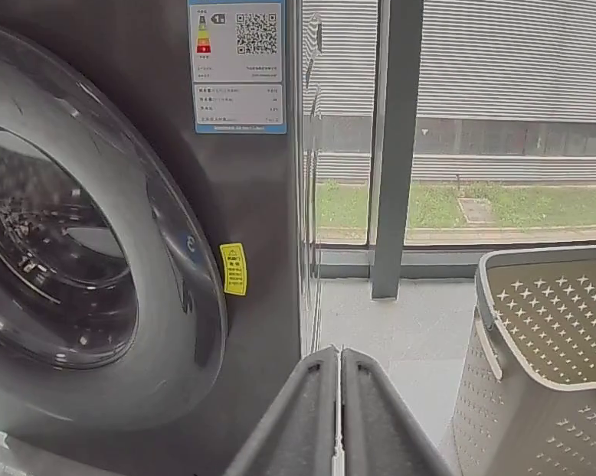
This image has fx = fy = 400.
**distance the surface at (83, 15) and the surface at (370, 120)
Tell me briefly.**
Close to 73.1 centimeters.

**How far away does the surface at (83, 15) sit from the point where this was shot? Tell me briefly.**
About 23.5 centimeters.

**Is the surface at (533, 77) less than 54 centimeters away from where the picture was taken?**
nope

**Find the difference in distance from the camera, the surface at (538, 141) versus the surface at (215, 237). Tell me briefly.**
55.4 centimeters more distance.

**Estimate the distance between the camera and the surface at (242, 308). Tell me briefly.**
Around 36.6 centimeters.

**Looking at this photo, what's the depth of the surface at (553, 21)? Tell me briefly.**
Looks like 69.0 centimeters.

